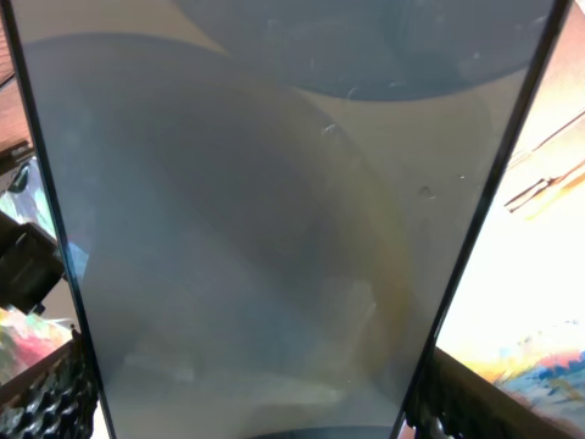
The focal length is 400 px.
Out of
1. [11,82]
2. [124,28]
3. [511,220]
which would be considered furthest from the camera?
[511,220]

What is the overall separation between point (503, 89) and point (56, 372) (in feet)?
0.307

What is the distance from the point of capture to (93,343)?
0.085 metres

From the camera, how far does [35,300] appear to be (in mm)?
394

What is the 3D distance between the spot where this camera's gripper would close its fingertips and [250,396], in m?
0.009

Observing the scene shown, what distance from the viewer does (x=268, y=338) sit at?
87 mm

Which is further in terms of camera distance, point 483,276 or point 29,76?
point 483,276

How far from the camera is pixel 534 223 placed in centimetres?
112.4

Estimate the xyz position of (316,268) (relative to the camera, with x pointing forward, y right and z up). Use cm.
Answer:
(8.0, 0.5, -1.0)

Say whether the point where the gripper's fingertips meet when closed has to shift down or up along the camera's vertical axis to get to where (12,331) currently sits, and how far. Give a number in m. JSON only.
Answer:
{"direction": "down", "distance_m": 0.302}

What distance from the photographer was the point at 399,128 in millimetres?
68

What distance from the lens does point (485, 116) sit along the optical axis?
0.068m

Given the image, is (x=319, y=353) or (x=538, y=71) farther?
(x=319, y=353)

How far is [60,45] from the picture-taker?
59 mm

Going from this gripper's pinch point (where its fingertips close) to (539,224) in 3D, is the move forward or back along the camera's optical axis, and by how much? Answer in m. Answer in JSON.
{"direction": "forward", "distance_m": 1.032}

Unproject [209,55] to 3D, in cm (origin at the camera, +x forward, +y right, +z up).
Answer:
(6.1, -1.3, 2.6)

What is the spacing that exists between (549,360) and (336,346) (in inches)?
58.98

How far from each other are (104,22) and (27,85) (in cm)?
1.7

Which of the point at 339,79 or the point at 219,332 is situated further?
the point at 219,332

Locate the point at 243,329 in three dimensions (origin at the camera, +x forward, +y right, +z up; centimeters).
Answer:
(8.6, -1.1, -2.4)

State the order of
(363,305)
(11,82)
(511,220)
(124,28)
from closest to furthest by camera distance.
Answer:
(124,28), (363,305), (11,82), (511,220)

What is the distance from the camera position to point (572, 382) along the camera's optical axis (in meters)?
1.323

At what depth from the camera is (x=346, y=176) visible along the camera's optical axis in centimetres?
7.1

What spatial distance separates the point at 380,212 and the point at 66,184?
0.058 metres

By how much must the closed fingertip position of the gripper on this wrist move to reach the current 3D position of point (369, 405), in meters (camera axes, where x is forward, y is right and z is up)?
(0.002, 0.028, -0.011)

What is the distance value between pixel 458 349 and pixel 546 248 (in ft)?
1.311
